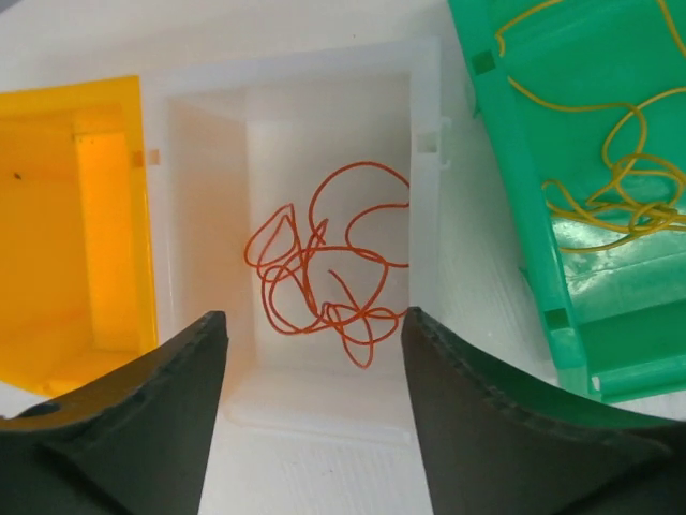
- Need the closer of the spot at pixel 103,167 and the spot at pixel 513,199 to the camera.
- The spot at pixel 513,199 sits closer.
- Pick the farther one: the spot at pixel 214,49 or the spot at pixel 209,135.
- That's the spot at pixel 214,49.
- The spot at pixel 217,211 is how far from the camera? Roughly is fine.
- Its depth is about 23 cm.
- Please tell me the depth of the spot at pixel 556,143 as seen from the camera. Roughly is fine.
- The depth is 22 cm.
- What's the spatial distance between the spot at pixel 209,135 and the spot at pixel 217,211? Roughly is fine.
- Approximately 4 cm.
- In this picture, how far from the camera is the spot at pixel 161,436? Roughly is fine.
- Estimated at 8 cm.
- how far away is the spot at pixel 513,199 from the spot at pixel 103,167
Roughly is fine.
- Just about 25 cm.
- From the spot at pixel 556,143, how far is the spot at pixel 161,436? Roughly is fine.
- About 21 cm apart.
